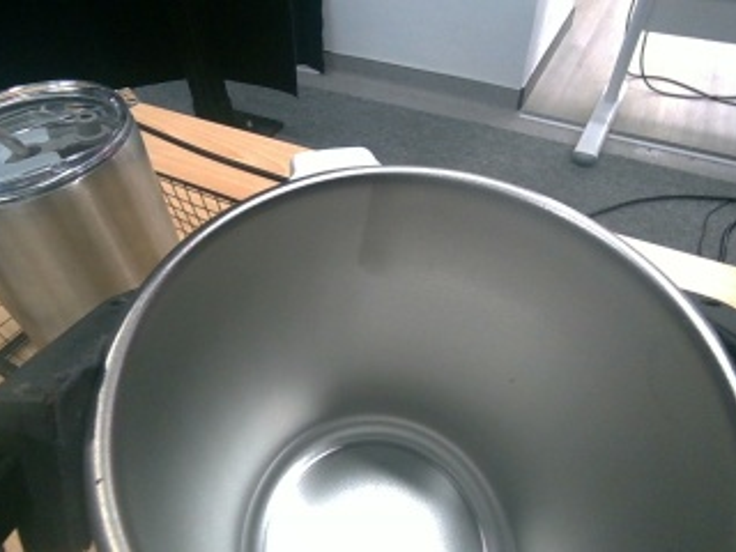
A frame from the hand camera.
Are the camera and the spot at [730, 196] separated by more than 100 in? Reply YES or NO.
NO

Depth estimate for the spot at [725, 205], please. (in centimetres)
Approx. 140.6 cm

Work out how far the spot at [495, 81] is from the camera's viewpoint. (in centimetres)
Approx. 176.0 cm

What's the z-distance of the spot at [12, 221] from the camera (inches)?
Approx. 7.3 in

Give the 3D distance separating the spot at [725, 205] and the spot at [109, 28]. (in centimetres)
Approx. 168.8 cm

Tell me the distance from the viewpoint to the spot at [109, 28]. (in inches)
Approx. 46.7 in

